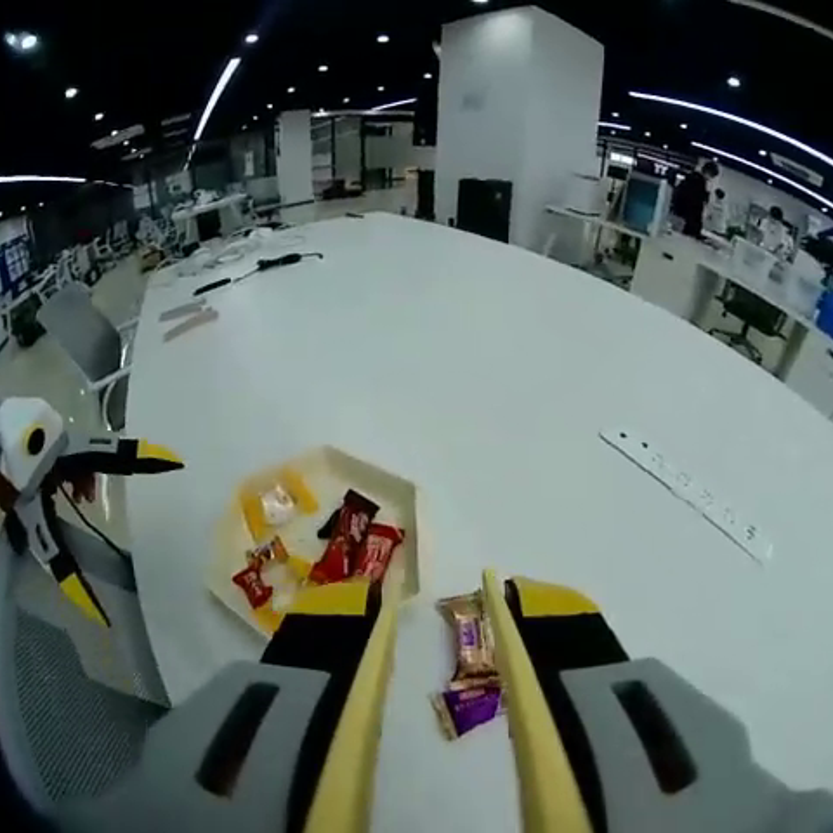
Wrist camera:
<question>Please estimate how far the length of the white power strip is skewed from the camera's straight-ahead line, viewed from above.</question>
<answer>39°.</answer>
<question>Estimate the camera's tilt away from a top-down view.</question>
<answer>49°.</answer>
